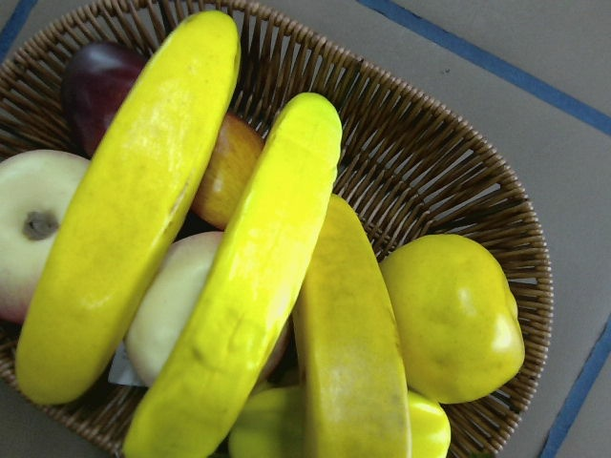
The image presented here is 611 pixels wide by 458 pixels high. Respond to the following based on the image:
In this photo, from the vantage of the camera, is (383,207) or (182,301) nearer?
(182,301)

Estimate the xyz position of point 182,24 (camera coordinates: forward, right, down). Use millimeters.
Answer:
(186, -52, -86)

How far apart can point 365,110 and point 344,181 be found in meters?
0.04

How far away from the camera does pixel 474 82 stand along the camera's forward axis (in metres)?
0.26

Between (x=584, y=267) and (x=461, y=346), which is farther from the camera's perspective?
(x=584, y=267)

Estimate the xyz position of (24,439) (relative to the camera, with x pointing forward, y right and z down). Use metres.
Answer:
(0.254, -0.163, 0.123)

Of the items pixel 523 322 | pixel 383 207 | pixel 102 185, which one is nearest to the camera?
pixel 102 185

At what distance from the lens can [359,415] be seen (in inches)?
6.18

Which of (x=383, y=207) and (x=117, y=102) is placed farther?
(x=383, y=207)

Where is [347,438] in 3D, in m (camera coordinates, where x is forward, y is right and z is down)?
(0.154, 0.014, 0.074)

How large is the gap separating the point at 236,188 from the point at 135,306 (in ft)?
0.23

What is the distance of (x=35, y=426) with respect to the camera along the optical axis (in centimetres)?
25.4

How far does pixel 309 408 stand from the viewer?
0.16m

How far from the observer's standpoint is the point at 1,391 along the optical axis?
254 millimetres

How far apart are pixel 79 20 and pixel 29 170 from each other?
86mm

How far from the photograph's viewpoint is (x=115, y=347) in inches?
6.62

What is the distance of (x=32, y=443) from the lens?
25.4 centimetres

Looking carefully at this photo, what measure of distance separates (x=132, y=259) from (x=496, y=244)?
0.18m

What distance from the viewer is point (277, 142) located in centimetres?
18.5

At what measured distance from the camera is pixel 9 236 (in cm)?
17.7

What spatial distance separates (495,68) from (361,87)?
96mm

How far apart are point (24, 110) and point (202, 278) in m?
0.14

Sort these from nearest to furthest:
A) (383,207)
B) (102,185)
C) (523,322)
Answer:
(102,185), (523,322), (383,207)
